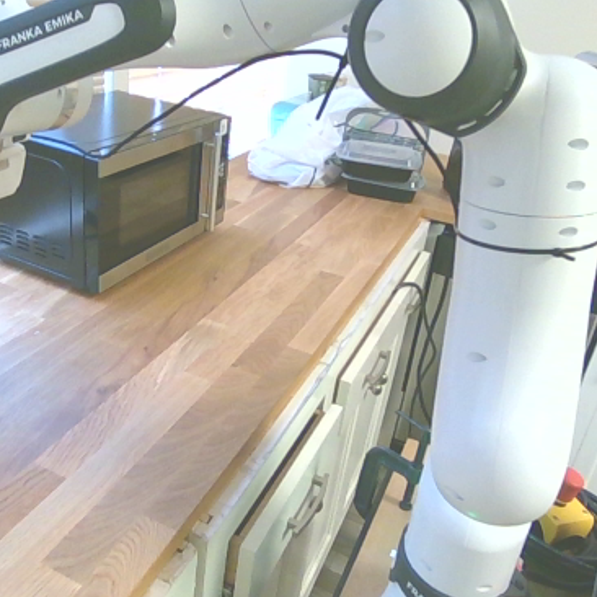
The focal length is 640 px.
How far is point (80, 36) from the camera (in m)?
0.488
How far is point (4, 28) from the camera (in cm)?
50.1
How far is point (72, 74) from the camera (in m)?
0.501
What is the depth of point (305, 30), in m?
0.493
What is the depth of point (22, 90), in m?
0.513
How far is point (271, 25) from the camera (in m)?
0.487
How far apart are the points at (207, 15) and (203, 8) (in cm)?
0.6
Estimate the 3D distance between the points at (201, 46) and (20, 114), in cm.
18.1
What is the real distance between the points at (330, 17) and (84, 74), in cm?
19.7
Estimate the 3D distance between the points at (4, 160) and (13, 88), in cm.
27.0
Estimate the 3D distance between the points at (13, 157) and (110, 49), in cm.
34.0
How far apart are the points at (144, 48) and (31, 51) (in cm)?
9.1
